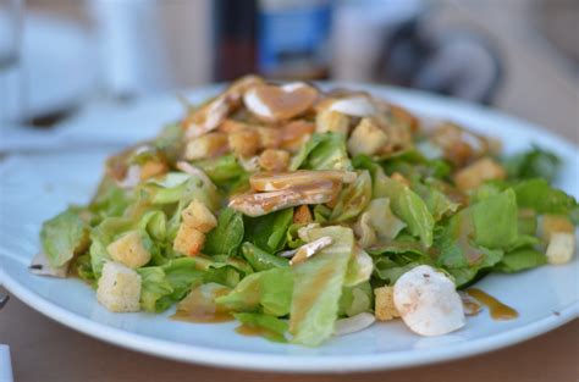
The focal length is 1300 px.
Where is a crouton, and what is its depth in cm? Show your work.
Location: (119, 288)
Opposite edges: (109, 261), (127, 311)
Size in pixels = √((127 - 109)² + (311 - 261)²) = 53 px
True size ≈ 2.2 cm
Depth = focal length × true size / size in pixels = 1300 × 2.2 / 53 = 54.0 cm
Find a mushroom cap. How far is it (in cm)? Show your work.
Location: (429, 302)
Opposite edges: (402, 275), (455, 330)
Size in pixels = √((455 - 402)² + (330 - 275)²) = 76 px
True size ≈ 3.1 cm
Depth = focal length × true size / size in pixels = 1300 × 3.1 / 76 = 53.0 cm
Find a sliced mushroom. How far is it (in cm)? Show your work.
Location: (284, 198)
Opposite edges: (230, 206), (338, 189)
Size in pixels = √((338 - 230)² + (206 - 189)²) = 109 px
True size ≈ 4.9 cm
Depth = focal length × true size / size in pixels = 1300 × 4.9 / 109 = 58.4 cm
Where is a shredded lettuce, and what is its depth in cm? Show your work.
Location: (320, 287)
Opposite edges: (303, 343), (338, 227)
Size in pixels = √((338 - 303)² + (343 - 227)²) = 121 px
True size ≈ 5.0 cm
Depth = focal length × true size / size in pixels = 1300 × 5.0 / 121 = 53.7 cm
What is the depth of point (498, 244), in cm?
60.3
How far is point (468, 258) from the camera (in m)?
0.58
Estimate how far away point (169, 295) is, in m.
0.56
